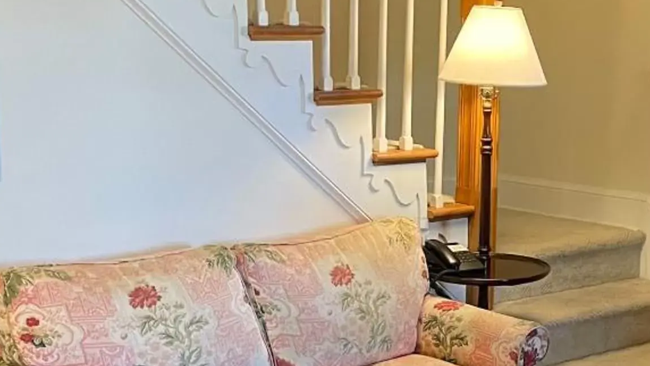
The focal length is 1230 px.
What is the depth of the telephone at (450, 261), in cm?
416.0
